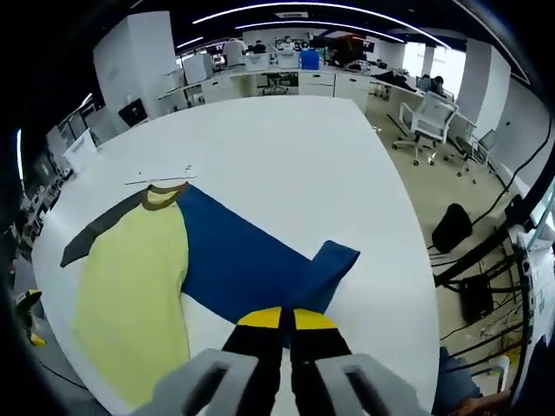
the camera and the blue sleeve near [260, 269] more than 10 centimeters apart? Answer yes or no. Yes
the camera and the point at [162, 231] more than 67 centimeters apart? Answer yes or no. No
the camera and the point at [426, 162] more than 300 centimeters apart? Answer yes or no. No
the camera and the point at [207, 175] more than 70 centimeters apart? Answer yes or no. No
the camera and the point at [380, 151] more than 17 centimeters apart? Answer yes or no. Yes
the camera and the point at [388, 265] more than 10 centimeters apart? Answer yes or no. Yes
